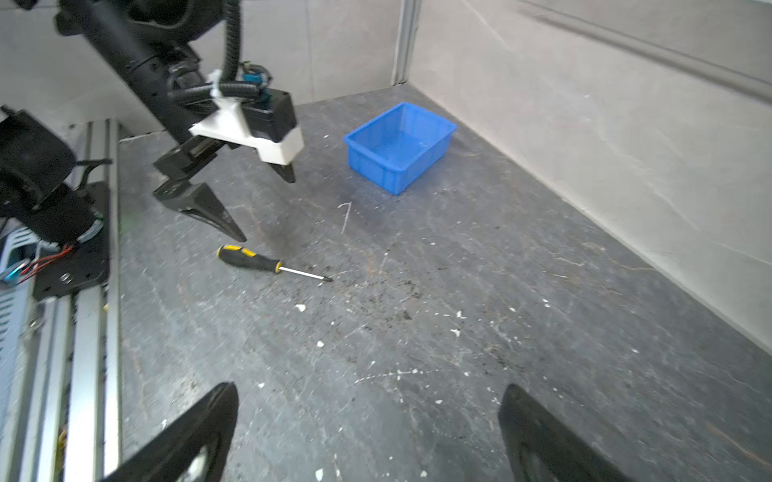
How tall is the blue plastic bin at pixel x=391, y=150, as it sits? 0.061m
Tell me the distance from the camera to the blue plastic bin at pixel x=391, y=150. 0.558m
